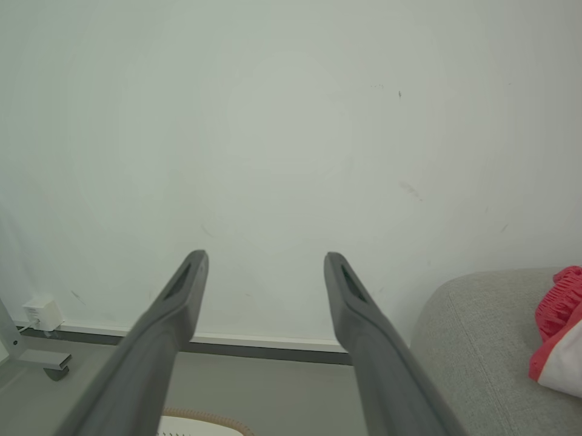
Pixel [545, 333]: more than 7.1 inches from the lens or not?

Yes.

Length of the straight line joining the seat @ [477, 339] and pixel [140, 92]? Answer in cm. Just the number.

67.8

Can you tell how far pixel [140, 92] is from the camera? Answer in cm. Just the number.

57.6

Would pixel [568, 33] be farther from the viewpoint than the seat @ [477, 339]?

Yes.

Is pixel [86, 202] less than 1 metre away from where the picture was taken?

Yes.

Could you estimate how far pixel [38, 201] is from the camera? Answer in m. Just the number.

0.714

